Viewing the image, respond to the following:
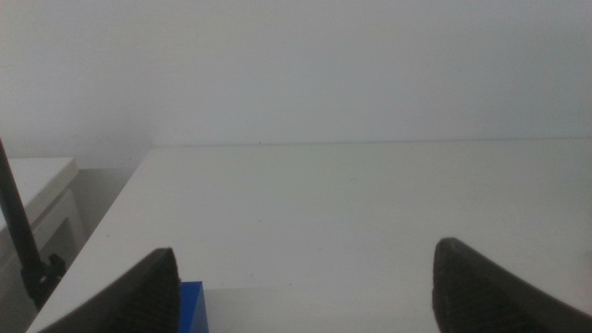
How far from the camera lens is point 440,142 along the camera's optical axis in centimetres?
65.0

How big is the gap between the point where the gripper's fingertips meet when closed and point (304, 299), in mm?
258

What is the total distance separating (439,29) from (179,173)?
408 mm

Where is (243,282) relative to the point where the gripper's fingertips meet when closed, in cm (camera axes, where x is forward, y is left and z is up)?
(26.4, 5.1, -7.5)

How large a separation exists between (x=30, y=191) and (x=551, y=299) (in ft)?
1.979

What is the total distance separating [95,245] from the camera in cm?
44.3

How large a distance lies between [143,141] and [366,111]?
34.1cm

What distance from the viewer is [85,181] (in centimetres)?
67.3

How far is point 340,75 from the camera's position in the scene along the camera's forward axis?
1.965 feet

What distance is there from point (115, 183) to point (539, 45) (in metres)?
0.664

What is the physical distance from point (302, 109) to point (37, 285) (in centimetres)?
39.4

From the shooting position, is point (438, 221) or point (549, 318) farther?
point (438, 221)

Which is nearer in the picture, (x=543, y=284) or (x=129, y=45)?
(x=543, y=284)

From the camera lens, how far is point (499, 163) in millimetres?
584

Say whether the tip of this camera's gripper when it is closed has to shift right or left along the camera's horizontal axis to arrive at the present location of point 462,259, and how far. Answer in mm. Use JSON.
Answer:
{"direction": "right", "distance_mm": 36}

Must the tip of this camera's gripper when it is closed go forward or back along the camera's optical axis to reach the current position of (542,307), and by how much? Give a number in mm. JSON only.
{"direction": "back", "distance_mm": 41}

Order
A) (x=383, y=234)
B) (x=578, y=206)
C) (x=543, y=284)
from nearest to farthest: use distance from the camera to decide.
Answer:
(x=543, y=284) < (x=383, y=234) < (x=578, y=206)

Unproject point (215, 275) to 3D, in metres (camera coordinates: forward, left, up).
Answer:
(0.394, 0.075, -0.102)

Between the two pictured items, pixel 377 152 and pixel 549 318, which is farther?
pixel 377 152

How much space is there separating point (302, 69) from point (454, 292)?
52.0 cm

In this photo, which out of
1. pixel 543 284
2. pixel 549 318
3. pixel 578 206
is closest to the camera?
pixel 549 318

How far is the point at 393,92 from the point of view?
61.1cm

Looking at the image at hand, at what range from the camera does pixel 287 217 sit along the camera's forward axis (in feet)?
1.564

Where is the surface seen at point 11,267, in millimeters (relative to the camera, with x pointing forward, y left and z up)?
(454, 307, -110)

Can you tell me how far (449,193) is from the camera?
51.4cm

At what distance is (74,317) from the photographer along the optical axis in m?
0.083

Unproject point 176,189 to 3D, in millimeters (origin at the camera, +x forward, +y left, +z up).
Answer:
(544, 155, -29)
